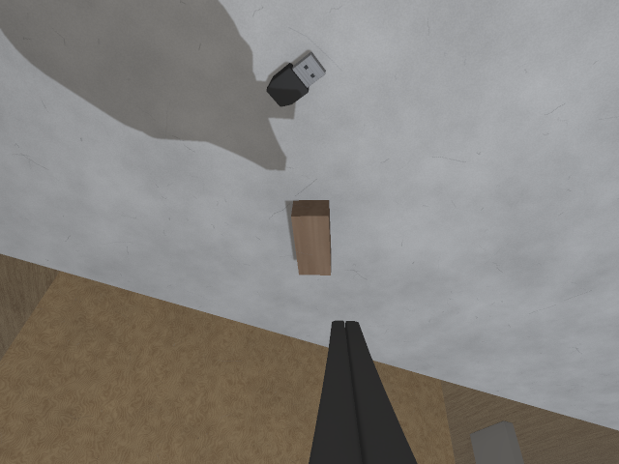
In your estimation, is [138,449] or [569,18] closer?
[569,18]

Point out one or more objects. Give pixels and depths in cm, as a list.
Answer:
- USB stick (295, 80): 19.4 cm
- block (311, 236): 26.1 cm

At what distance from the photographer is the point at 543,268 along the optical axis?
292mm

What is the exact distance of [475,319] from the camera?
0.347 m

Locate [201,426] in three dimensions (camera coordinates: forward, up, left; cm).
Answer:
(63.5, -32.1, 17.8)

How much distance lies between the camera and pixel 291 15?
0.589 ft

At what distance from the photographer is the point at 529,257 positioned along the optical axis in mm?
285

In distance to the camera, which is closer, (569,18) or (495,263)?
(569,18)

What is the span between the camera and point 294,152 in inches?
9.17

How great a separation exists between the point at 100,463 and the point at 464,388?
2238mm

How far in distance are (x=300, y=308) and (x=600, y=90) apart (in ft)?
0.864

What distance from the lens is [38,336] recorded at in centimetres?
61.8

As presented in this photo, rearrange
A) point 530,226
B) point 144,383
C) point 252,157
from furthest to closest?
1. point 144,383
2. point 530,226
3. point 252,157

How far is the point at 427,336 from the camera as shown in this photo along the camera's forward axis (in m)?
0.373

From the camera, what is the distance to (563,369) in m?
0.402

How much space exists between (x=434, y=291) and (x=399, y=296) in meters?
0.029

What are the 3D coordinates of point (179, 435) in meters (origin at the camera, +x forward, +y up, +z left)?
(0.614, -0.324, 0.207)

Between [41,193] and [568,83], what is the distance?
33.1 centimetres
